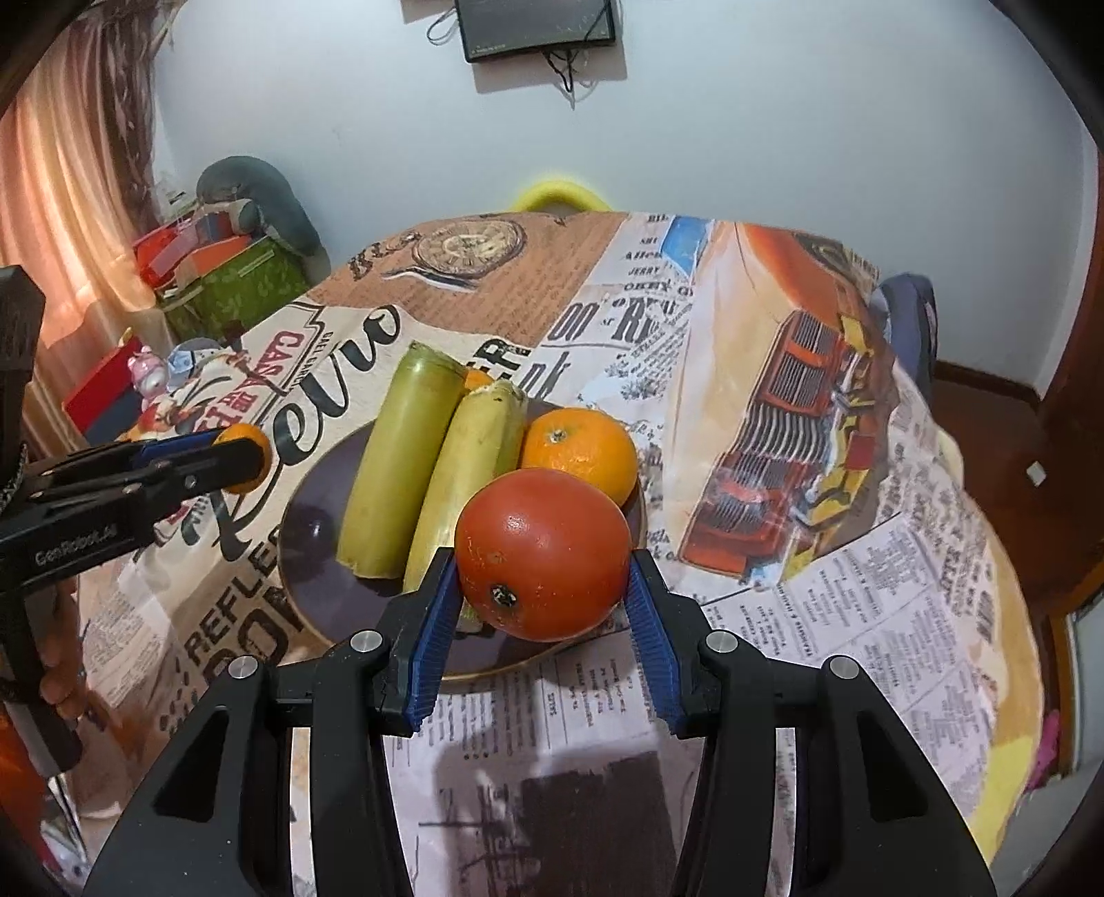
Looking at the picture, what's the actual width of the tomato @ (x=542, y=546)? Round it. Answer in a sentence. My estimate is 2 in.
which of the dark purple plate and the tomato @ (x=542, y=546) does the camera see from farther away
Tell me briefly. The dark purple plate, I'd say.
